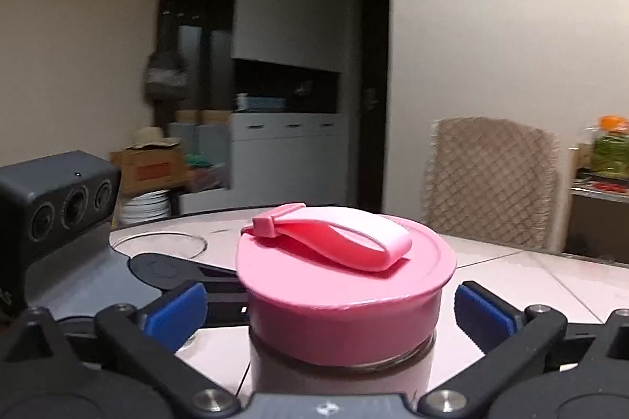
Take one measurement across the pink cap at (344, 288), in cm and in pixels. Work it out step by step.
True span ≈ 7.5 cm
Endpoints: (237, 268), (439, 306)
Span in the image = √((439 - 237)² + (306 - 268)²) = 206 px
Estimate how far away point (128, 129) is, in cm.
214.9
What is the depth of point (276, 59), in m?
2.586
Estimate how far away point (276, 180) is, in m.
2.742
